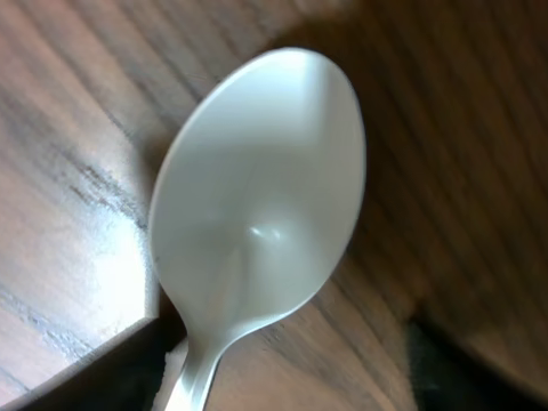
To point the jaws dead-on at the white spoon, how much should they move horizontally and vertically in the end effector's frame? Use a full sentence.
Answer:
To aim the arm at the white spoon, jog it 0.5 centimetres to the left and 3.9 centimetres up.
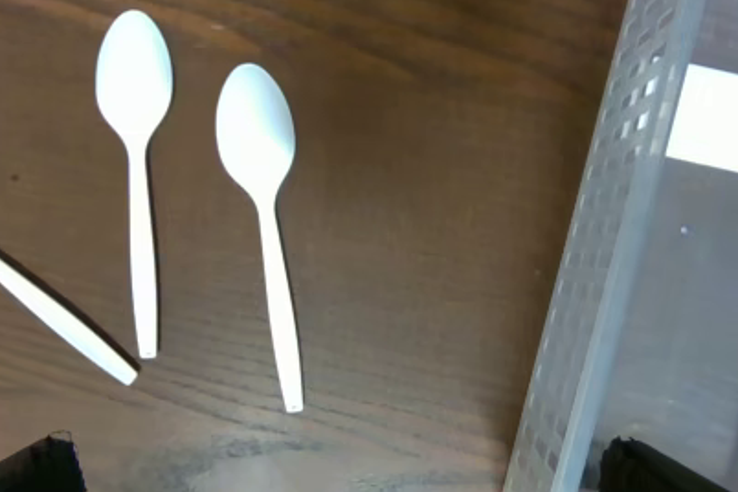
To point the jaws dead-on at the white spoon @ [134, 76], how much should they move horizontally and vertically in the end effector's frame? Use a full sentence.
Answer:
To aim the arm at the white spoon @ [134, 76], jog it 9.5 centimetres to the left and 2.6 centimetres up.
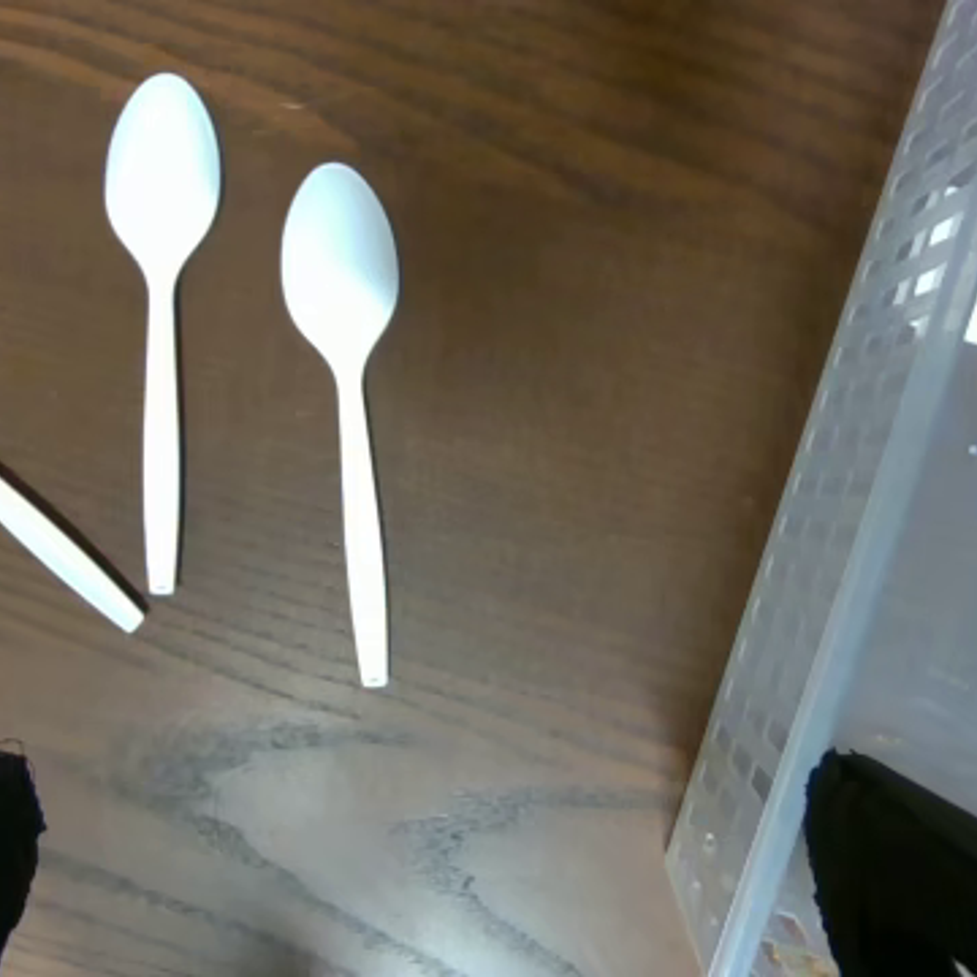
To point the jaws dead-on at the white spoon @ [161, 177], how much should they move horizontally and vertically in the end effector's frame? Use a full sentence.
Answer:
To aim the arm at the white spoon @ [161, 177], jog it 8.0 centimetres to the left and 3.8 centimetres up.
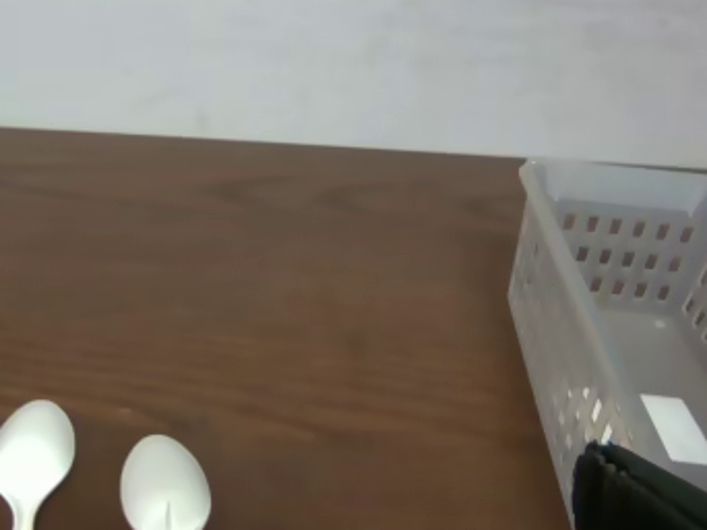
To point the jaws dead-on at the spoon @ [162, 481], how much should they move horizontally and vertically in the end effector's frame? Use a full sentence.
Answer:
To aim the arm at the spoon @ [162, 481], jog it 3.9 centimetres to the left and 14.8 centimetres down.
